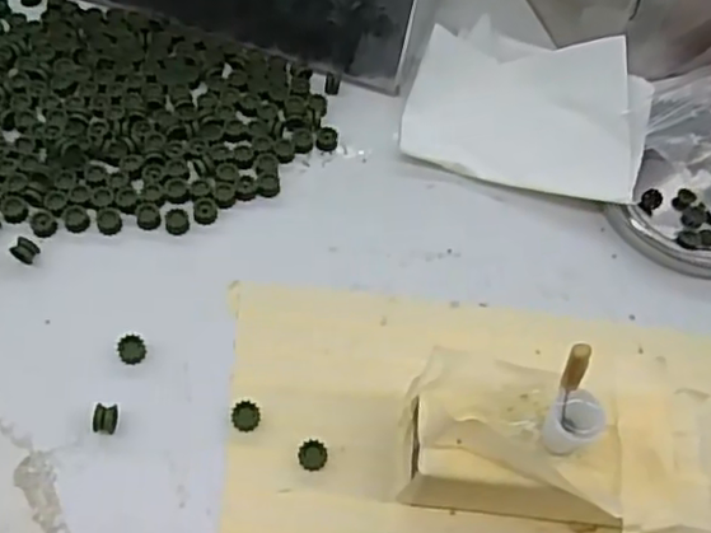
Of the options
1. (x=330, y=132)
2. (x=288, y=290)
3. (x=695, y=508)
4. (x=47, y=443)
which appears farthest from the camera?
(x=330, y=132)

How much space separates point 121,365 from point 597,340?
0.529ft

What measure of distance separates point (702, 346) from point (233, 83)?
0.202 m

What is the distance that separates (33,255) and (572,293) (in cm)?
19.0

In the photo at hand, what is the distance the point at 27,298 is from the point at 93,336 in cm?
2.8

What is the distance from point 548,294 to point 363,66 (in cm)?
12.4

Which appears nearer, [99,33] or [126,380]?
[126,380]

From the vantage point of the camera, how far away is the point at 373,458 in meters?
0.242

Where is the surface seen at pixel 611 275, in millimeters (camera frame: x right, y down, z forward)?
(93, 3, 286)

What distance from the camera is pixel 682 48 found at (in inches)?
13.04

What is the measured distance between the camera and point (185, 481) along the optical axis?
0.770 feet

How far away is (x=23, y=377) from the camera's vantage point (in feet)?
0.809

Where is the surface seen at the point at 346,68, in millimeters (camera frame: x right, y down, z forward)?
(-4, -83, 323)

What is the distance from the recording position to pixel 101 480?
0.232 m

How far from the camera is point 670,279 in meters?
0.288

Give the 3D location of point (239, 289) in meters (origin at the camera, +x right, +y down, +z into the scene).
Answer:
(-0.040, 0.008, 0.270)

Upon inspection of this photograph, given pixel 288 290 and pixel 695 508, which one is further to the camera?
pixel 288 290

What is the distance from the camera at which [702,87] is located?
29.9 cm

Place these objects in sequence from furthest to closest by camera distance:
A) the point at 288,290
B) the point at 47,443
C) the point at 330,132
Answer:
the point at 330,132, the point at 288,290, the point at 47,443

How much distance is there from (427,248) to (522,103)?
74mm

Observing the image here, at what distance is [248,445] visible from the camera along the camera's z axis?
241 mm

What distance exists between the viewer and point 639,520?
0.673 ft
